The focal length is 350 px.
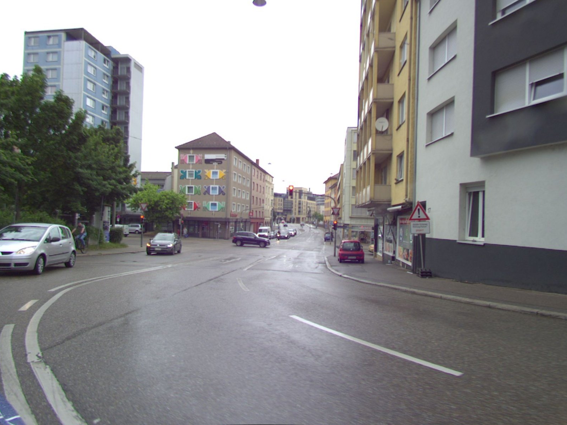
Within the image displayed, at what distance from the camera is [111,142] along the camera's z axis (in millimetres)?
30682

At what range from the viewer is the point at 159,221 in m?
56.0

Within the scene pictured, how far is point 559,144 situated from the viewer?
9.69 metres

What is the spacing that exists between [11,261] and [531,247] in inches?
583

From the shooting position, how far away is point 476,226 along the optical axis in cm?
1302

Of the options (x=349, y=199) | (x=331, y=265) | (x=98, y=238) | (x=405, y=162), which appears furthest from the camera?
(x=349, y=199)

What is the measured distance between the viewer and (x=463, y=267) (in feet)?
41.8

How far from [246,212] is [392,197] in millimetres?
54794

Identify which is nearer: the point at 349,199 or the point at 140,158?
the point at 349,199

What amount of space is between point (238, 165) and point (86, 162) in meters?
44.2

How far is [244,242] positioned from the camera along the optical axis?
40.6 m

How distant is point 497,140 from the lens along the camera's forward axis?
1102cm

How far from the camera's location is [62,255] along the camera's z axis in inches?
464

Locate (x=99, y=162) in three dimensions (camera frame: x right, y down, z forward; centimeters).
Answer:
(-1421, -377, 2655)

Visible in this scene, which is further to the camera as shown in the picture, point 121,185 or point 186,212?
point 186,212

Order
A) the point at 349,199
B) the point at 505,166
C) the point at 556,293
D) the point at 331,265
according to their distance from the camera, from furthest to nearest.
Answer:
the point at 349,199 → the point at 331,265 → the point at 505,166 → the point at 556,293

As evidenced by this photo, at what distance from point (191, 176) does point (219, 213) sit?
27.9ft

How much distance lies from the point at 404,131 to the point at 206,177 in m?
48.6

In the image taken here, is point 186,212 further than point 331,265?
Yes

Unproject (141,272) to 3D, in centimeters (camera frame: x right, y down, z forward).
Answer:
(-511, 209, 1245)

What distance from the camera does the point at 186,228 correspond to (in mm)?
54890

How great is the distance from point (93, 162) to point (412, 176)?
21737 mm

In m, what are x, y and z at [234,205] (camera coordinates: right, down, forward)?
(-9.16, -1.22, 65.44)
